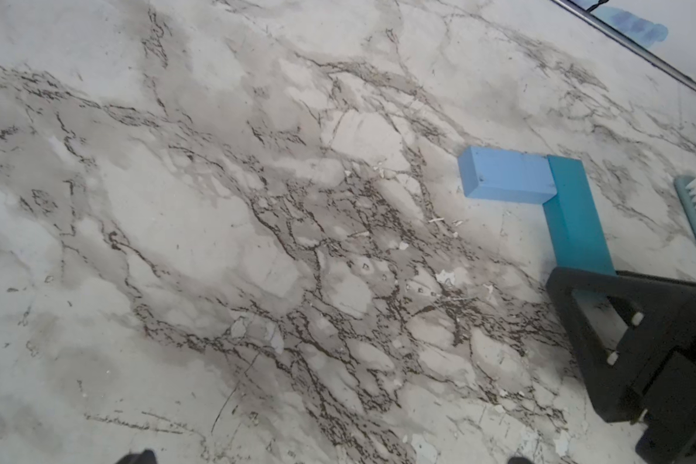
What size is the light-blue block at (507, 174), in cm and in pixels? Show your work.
Real size ≈ 6.4 cm
Endpoints: (459, 170), (553, 179)
Size in pixels = √((553 − 459)² + (179 − 170)²) = 94 px
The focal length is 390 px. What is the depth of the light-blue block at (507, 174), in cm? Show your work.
Depth = focal length × real size ÷ size in pixels = 390 × 6.4 ÷ 94 = 26.6 cm
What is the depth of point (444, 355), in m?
0.21
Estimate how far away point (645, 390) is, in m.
0.16
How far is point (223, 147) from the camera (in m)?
0.22
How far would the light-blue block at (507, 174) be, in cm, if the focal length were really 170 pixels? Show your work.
Depth = focal length × real size ÷ size in pixels = 170 × 6.4 ÷ 94 = 11.6 cm
